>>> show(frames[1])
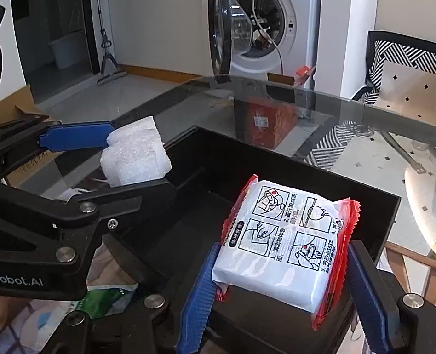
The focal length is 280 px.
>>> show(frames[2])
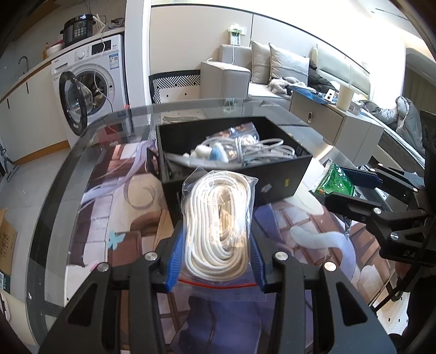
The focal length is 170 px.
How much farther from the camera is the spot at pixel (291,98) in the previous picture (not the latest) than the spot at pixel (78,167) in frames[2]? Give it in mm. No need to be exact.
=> 223
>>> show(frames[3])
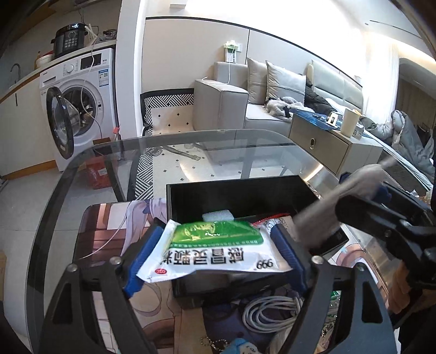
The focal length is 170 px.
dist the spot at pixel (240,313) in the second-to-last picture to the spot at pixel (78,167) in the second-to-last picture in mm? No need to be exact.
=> 364
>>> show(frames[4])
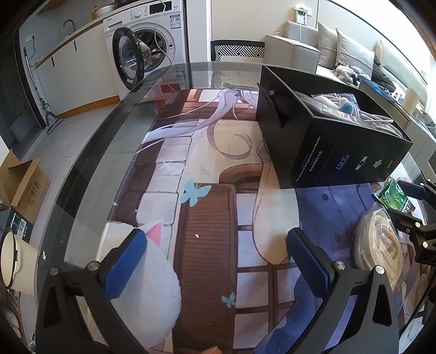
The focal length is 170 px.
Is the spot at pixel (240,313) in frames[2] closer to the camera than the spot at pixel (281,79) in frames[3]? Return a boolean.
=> True
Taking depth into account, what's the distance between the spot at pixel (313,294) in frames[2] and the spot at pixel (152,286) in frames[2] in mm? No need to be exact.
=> 80
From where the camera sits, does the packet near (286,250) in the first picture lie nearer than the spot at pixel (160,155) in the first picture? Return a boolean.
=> True
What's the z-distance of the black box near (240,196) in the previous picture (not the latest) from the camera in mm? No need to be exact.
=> 211
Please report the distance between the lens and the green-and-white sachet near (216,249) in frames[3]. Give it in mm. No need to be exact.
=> 87
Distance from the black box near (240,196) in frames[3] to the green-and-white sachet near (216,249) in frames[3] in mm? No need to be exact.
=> 129
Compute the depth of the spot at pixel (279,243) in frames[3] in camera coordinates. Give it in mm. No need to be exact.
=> 88
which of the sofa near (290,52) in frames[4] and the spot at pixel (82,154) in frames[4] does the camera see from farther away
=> sofa near (290,52) in frames[4]
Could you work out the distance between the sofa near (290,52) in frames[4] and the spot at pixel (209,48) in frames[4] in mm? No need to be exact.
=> 670
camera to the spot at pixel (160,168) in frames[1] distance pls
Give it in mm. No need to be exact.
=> 137
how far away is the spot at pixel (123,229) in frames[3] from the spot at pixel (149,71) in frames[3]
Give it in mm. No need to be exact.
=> 1567
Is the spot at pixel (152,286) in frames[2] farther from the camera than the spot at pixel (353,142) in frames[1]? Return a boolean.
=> False
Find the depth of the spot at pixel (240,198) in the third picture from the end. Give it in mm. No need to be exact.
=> 121
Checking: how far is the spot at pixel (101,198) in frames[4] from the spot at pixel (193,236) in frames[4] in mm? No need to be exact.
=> 102
